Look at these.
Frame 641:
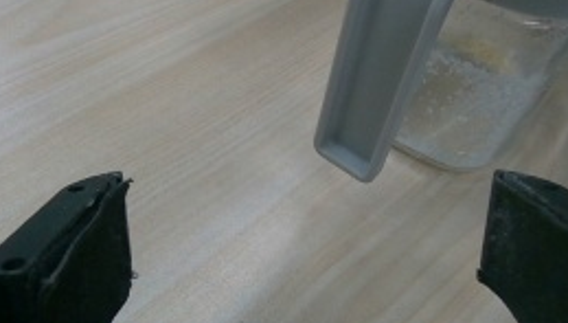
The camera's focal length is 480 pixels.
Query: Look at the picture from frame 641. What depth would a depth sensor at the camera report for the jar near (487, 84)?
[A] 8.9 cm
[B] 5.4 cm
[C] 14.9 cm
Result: [C]
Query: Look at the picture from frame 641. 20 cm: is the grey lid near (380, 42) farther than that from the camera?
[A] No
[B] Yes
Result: [A]
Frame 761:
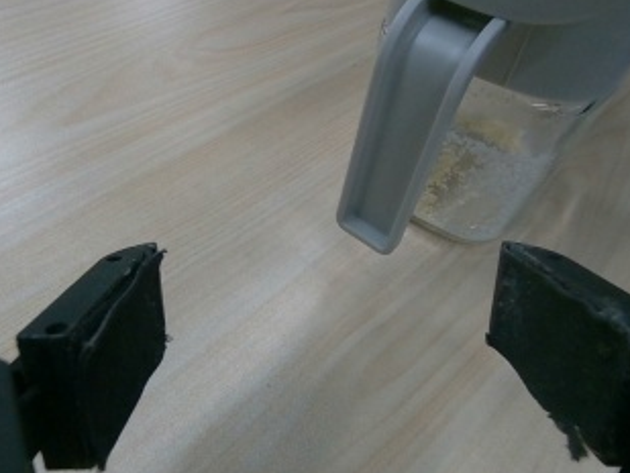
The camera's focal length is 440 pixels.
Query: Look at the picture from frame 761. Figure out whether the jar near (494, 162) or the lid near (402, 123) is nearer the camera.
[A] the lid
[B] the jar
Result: [A]
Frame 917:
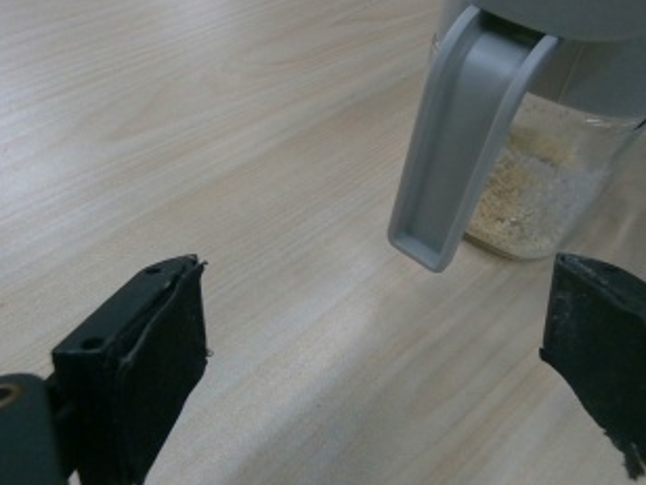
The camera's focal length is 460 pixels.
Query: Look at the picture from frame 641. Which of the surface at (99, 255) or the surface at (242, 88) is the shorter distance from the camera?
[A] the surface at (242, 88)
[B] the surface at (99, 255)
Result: [B]
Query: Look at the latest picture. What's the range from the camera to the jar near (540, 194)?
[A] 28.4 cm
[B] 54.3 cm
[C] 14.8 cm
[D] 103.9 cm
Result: [C]
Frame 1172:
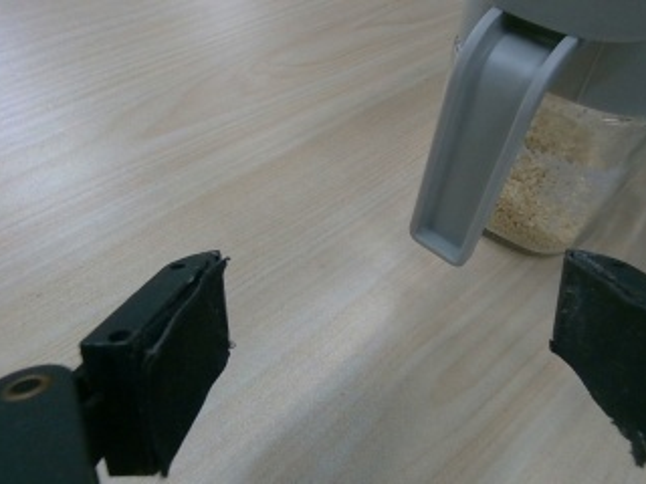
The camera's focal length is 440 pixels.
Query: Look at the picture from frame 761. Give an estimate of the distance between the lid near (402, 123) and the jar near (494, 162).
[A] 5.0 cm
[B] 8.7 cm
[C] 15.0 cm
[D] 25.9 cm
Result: [A]
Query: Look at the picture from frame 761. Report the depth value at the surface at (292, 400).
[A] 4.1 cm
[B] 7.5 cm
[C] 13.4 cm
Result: [C]
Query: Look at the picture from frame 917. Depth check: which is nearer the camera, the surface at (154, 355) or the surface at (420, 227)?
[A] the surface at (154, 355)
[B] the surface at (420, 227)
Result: [A]
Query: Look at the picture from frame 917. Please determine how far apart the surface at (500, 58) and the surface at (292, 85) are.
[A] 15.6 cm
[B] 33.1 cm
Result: [A]
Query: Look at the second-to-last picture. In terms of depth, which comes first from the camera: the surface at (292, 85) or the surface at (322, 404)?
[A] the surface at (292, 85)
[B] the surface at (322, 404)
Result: [B]
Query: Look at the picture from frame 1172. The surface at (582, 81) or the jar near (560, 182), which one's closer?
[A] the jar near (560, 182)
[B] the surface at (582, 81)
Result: [B]
